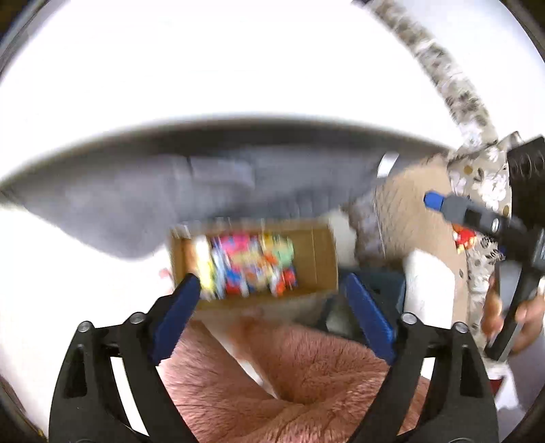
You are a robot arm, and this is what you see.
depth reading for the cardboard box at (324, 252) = 56.4 cm
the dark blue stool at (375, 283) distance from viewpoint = 59.0 cm
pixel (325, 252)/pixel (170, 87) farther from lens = pixel (325, 252)
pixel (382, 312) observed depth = 7.5 cm
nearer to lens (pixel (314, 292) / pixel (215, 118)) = pixel (215, 118)
